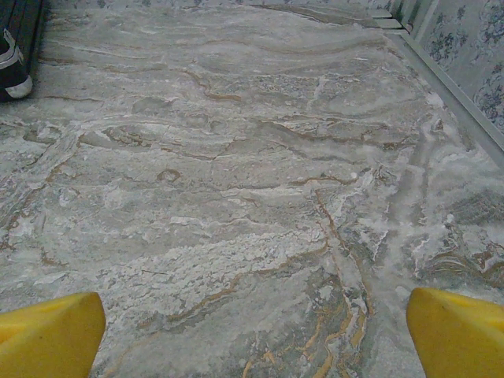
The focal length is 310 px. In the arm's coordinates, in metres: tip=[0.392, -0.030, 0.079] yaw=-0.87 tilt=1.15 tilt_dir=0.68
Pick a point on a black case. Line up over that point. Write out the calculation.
Black case: pixel (21, 16)
Where the gripper would land: (252, 353)
Gap right in the image: about -0.196 m
Gap up in the image: about 0.252 m
Image right, in the arm's axes = (cos(yaw), sin(yaw)) = (cos(-0.87), sin(-0.87)) = (0.645, -0.764)
Image up, in the arm's axes = (-sin(yaw), cos(yaw)) = (0.764, 0.645)
Move = gap right * image right + gap up * image up = -0.196 * (0.645, -0.764) + 0.252 * (0.764, 0.645) = (0.066, 0.312) m
Goal = tip + move = (0.392, -0.030) + (0.066, 0.312) = (0.458, 0.282) m
Length of the move = sqrt(0.066^2 + 0.312^2) = 0.319 m
Lined up already (within 0.02 m)? 0.319 >= 0.02, so no
